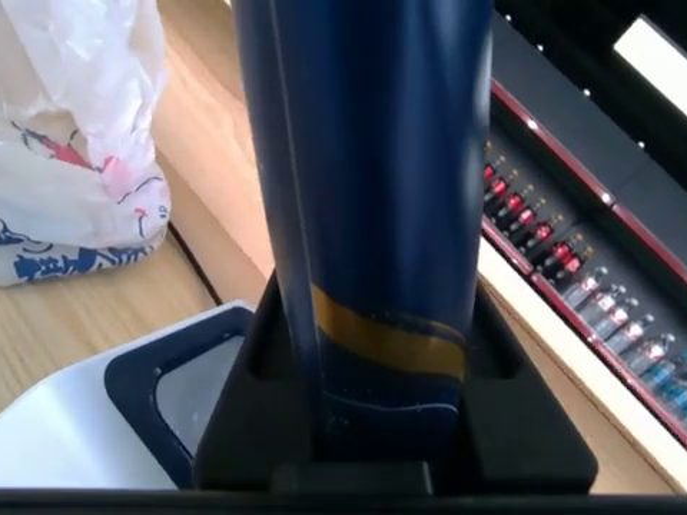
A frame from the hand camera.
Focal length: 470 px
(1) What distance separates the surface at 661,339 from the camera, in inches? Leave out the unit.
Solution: 66.6
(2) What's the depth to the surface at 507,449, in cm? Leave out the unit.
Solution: 6.6
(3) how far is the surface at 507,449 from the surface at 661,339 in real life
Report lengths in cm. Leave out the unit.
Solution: 198.8
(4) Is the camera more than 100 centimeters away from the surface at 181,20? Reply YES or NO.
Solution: NO.
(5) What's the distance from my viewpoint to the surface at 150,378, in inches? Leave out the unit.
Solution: 5.3
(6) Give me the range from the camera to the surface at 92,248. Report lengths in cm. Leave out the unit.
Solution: 23.4
